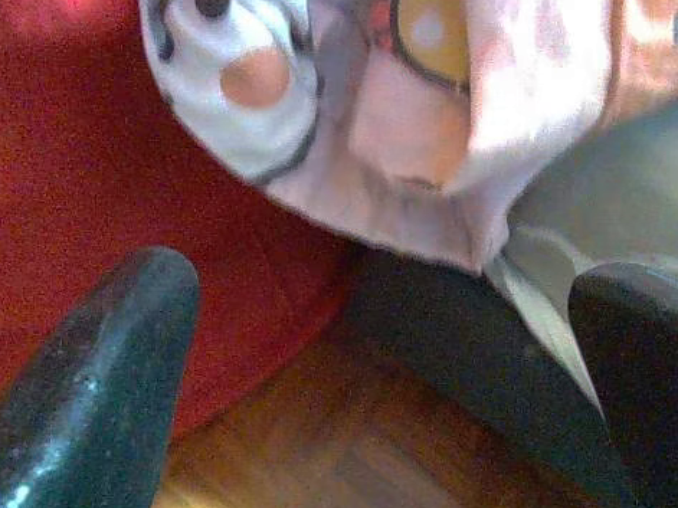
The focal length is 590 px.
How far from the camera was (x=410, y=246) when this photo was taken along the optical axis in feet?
0.921

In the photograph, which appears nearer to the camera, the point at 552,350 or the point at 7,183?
the point at 7,183

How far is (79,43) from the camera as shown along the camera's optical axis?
0.655 feet

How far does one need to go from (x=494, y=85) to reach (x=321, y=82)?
7.2 cm

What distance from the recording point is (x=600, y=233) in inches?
10.69

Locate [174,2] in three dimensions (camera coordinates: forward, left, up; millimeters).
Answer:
(199, 57, 88)

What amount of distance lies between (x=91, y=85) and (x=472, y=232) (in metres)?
0.168

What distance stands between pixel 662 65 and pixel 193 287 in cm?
16.4

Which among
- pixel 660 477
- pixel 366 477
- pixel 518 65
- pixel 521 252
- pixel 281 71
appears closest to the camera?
pixel 660 477

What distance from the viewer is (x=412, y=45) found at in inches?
8.23

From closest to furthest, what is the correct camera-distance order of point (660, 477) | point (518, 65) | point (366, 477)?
point (660, 477)
point (518, 65)
point (366, 477)

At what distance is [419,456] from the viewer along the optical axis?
554 millimetres

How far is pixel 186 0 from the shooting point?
198mm

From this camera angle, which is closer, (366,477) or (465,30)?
(465,30)

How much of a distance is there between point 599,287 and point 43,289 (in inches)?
9.99

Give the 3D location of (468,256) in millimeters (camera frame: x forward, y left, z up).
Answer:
(282, -63, -2)

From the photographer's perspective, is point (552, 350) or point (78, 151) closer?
point (78, 151)

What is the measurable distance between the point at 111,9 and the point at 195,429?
0.421m

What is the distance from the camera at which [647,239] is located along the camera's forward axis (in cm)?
25.7

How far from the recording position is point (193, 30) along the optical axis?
0.199m

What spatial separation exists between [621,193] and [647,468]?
7.78 inches

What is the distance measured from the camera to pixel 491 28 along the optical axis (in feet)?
0.601

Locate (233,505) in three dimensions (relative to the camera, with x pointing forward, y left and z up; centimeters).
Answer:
(51.7, 9.5, -22.8)
